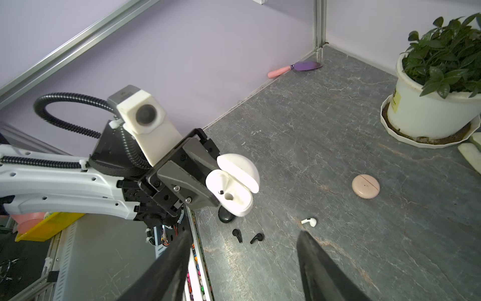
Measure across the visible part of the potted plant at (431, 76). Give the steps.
True span ~ 22.1 cm
Endpoints: (431, 29), (431, 143)
Span in the image = 143 - 29 = 114 px
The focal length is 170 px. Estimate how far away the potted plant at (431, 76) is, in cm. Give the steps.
Distance from the camera = focal length * true span / span in the image = 170 * 22.1 / 114 = 33.0 cm
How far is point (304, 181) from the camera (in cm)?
43.3
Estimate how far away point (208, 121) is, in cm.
71.5
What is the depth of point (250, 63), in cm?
64.4
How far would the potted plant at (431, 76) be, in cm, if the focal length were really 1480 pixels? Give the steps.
Distance from the camera = focal length * true span / span in the image = 1480 * 22.1 / 114 = 286.9 cm
